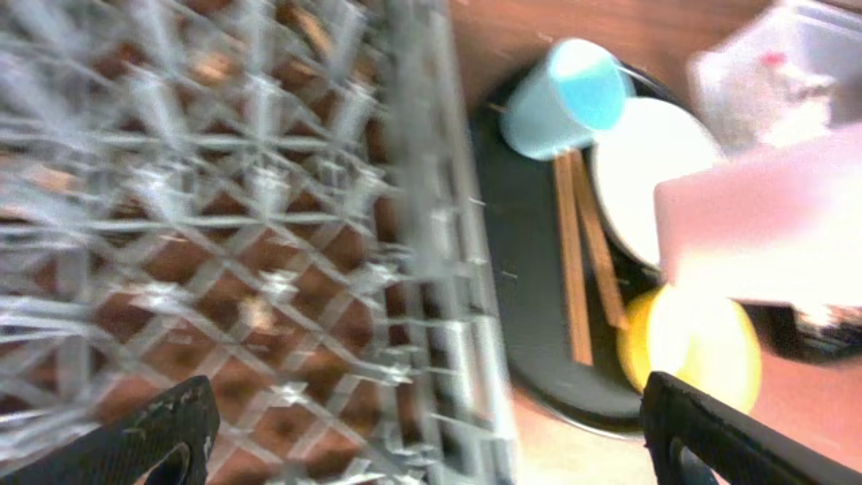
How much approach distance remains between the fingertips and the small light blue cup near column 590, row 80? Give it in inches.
12 in
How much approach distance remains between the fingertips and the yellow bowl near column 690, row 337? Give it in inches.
11 in
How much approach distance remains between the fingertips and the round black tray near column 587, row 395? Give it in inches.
8 in
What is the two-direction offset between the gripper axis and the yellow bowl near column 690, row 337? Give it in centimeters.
Right: 25 cm / down: 20 cm
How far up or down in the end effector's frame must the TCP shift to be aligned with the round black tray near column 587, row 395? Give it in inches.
Down: 8 in
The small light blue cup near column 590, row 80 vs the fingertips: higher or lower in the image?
Higher
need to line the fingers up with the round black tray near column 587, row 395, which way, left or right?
Right
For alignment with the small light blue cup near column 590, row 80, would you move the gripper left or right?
Right
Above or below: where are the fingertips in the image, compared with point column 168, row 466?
Above
